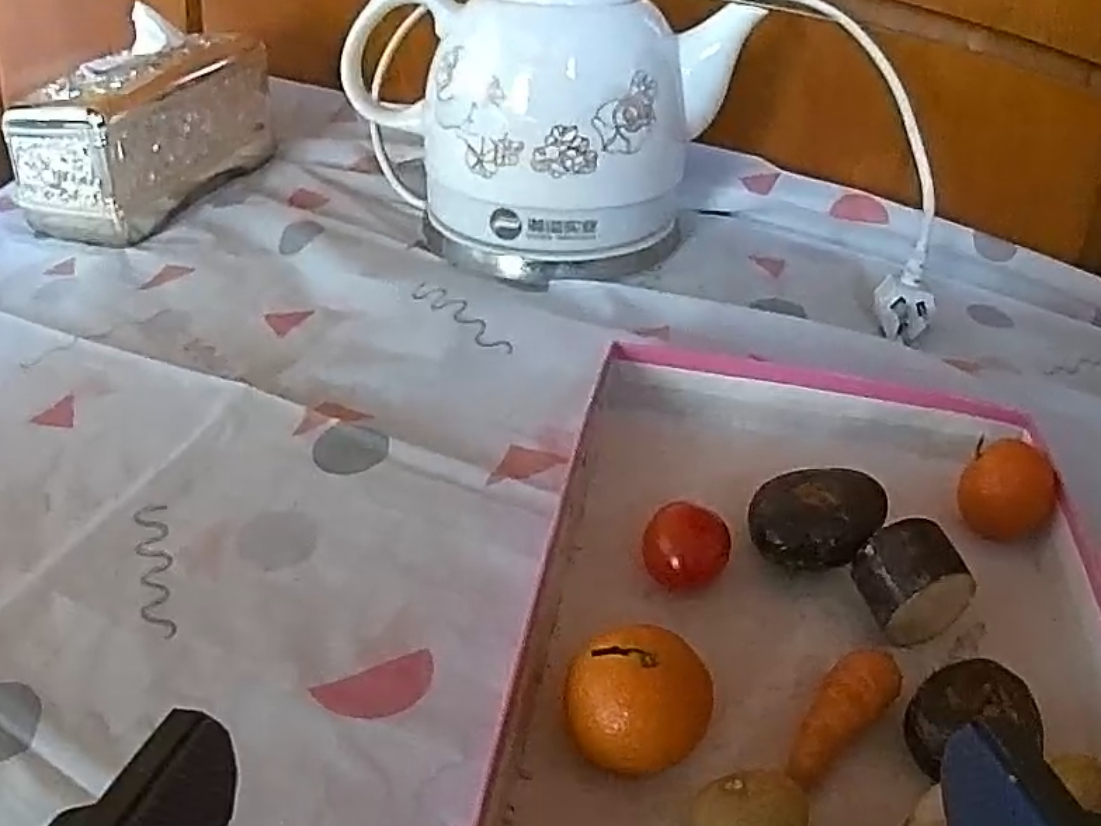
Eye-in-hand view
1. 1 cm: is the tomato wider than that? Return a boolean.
True
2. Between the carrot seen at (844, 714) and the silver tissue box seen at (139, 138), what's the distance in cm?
49.6 cm.
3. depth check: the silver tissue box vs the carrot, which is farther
The silver tissue box.
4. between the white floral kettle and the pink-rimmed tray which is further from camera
The white floral kettle.
